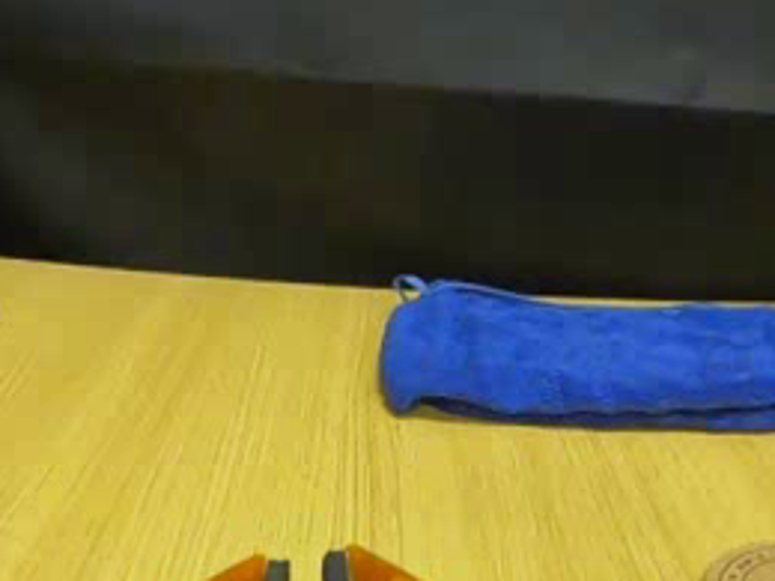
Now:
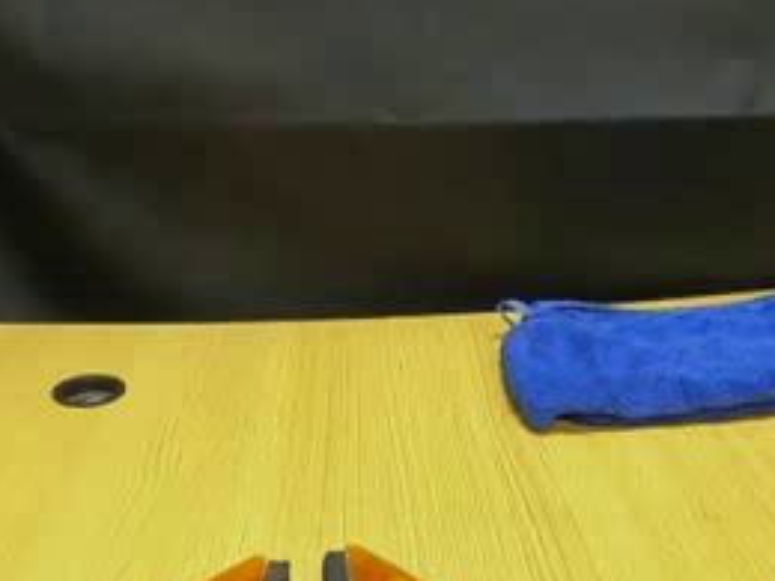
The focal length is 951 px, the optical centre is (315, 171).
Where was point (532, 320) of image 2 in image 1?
[425, 298]
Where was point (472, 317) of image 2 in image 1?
[367, 290]
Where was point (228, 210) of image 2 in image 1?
[132, 154]
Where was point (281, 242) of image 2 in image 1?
[183, 193]
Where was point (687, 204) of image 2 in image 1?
[613, 192]
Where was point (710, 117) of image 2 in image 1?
[647, 101]
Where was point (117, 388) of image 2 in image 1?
out of view
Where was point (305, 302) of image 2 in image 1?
[202, 257]
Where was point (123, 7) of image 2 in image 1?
out of view
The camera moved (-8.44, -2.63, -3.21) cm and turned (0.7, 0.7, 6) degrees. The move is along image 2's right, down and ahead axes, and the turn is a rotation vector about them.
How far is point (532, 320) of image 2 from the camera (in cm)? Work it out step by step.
Match in image 1: (425, 298)
Lens distortion: too large to triangulate
Depth by eye: about 67.7 cm
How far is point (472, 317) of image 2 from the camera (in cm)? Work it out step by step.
Match in image 1: (367, 290)
Lens distortion: too large to triangulate
Depth by eye: about 76.7 cm
